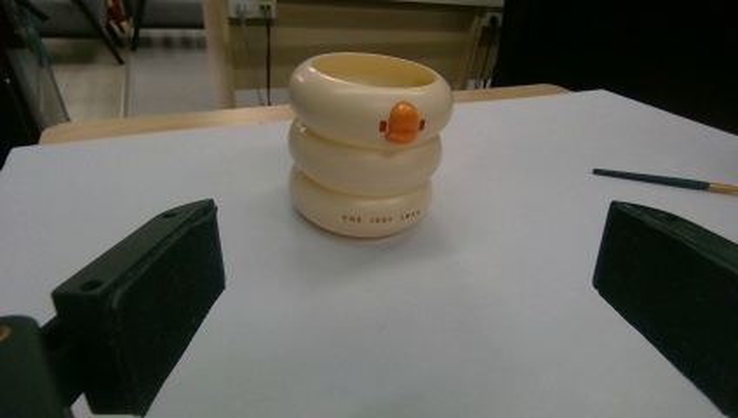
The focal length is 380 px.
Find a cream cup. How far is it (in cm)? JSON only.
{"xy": [369, 100], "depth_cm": 19.9}
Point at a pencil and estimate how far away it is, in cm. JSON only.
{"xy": [674, 182], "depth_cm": 36.9}
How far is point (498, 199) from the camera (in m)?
0.317
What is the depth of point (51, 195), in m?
0.259
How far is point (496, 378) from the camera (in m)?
0.178
